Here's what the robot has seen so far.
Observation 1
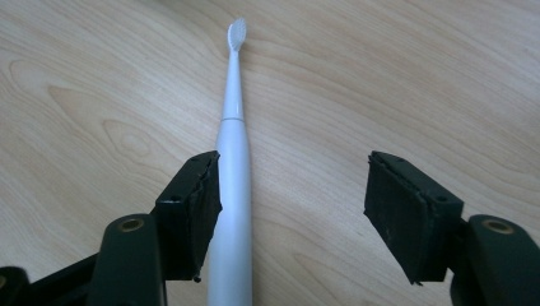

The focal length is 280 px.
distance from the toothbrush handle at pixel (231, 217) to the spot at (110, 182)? About 93 millimeters
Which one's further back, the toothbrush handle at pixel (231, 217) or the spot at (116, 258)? The toothbrush handle at pixel (231, 217)
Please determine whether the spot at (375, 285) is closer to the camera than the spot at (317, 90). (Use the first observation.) Yes
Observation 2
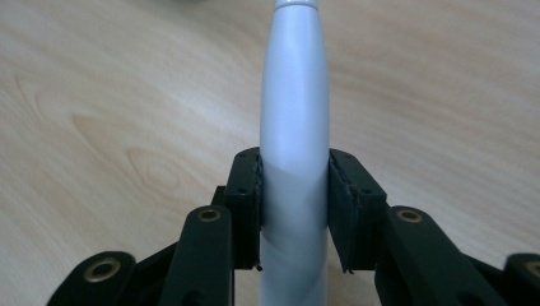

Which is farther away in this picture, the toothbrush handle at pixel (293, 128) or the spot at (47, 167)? The spot at (47, 167)
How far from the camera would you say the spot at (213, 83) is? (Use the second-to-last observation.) About 209 millimeters
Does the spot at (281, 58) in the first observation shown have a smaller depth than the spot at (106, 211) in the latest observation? No
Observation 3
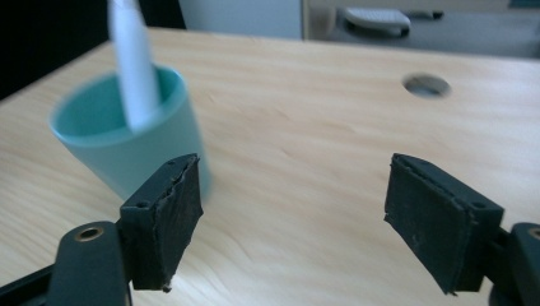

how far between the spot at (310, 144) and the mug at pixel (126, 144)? About 165 millimeters
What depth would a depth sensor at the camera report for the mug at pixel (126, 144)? About 167 millimeters
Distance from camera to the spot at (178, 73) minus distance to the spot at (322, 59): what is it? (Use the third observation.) About -186 millimeters
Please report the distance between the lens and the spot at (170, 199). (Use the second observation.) About 171 millimeters
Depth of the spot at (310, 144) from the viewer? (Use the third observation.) About 273 millimeters
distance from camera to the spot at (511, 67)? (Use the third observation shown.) About 327 millimeters
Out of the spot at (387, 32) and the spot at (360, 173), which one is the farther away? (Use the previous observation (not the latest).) The spot at (387, 32)
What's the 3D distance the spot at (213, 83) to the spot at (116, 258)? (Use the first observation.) About 170 millimeters
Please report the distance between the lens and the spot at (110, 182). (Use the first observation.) About 189 millimeters
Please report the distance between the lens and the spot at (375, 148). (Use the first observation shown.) About 190 millimeters
